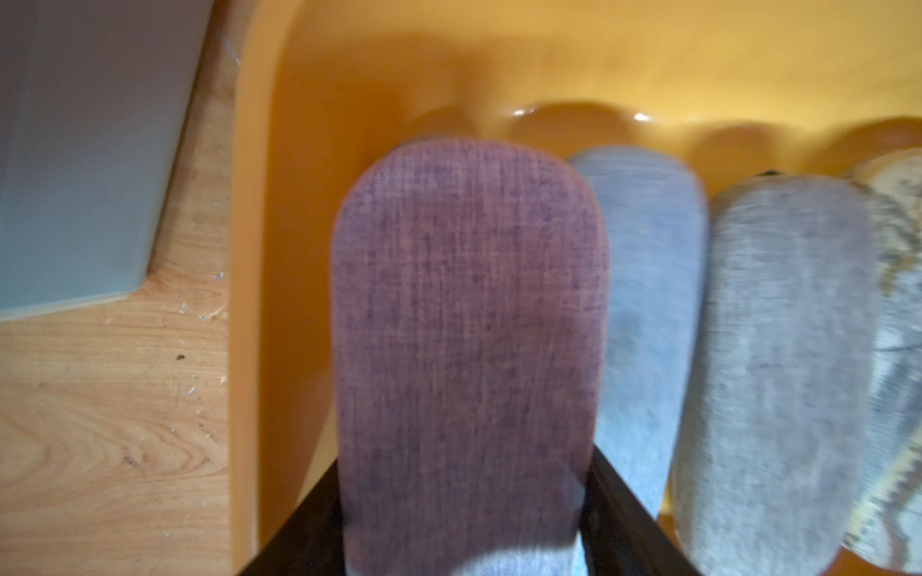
From the wrist cam's point of view, where is the yellow tray at (549, 60) relative to the gripper's aim, horizontally and vertically?
Right: 28 mm / up: 101 mm.

What's the remaining forward stroke to the yellow tray at (549, 60)?
65 mm.

